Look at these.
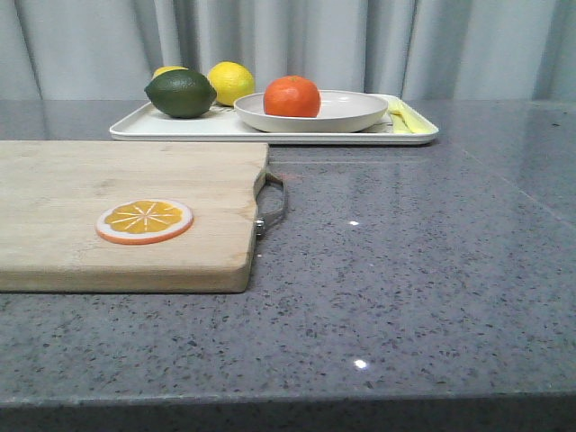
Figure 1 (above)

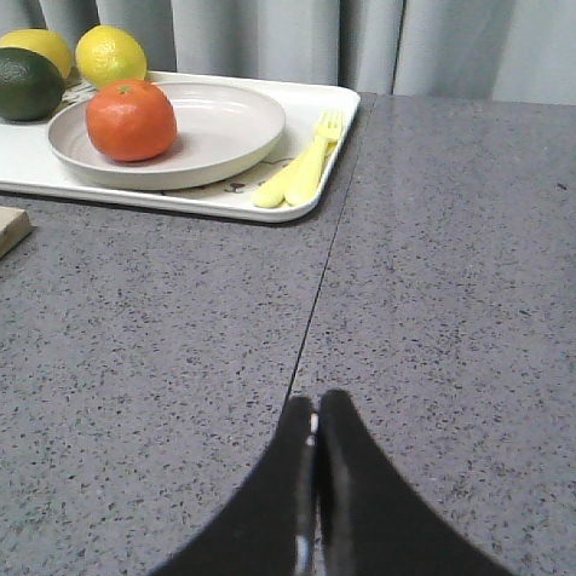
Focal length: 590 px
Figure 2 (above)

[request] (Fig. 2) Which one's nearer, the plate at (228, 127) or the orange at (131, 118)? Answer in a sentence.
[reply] The closer one is the orange.
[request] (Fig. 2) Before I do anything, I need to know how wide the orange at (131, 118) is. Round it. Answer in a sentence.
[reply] I'd estimate 7 cm.
